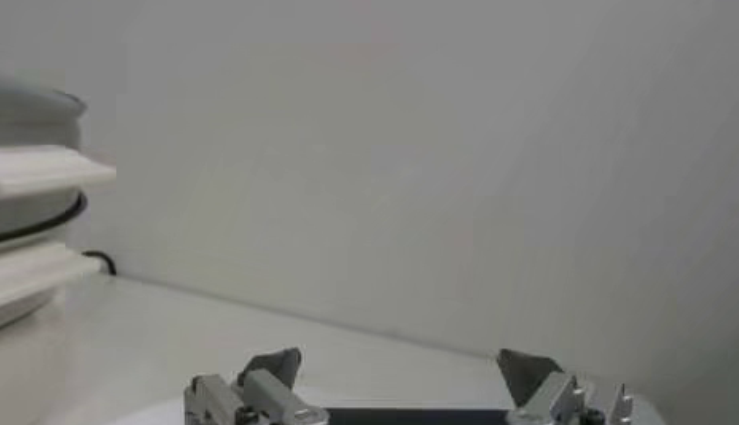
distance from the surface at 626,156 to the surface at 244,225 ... 414 mm
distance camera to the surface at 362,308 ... 594 mm
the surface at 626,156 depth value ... 515 mm
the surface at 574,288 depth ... 547 mm
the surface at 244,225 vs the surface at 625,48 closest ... the surface at 625,48
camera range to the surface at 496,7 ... 513 mm
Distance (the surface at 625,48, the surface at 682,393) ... 369 mm
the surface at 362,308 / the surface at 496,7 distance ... 345 mm
